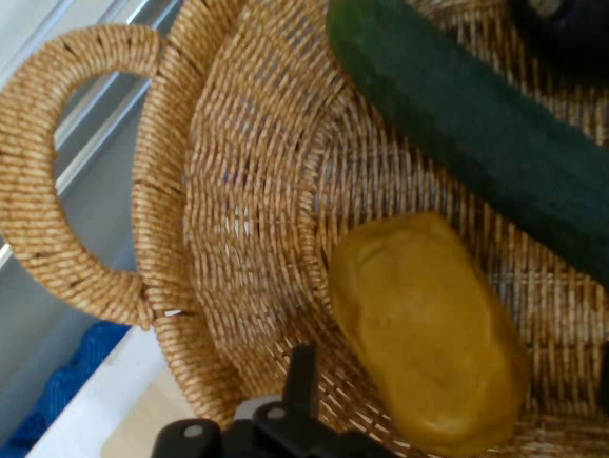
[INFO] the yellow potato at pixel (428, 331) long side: 9 centimetres.
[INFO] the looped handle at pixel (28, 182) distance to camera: 19 centimetres.
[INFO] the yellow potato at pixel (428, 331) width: 5 centimetres.
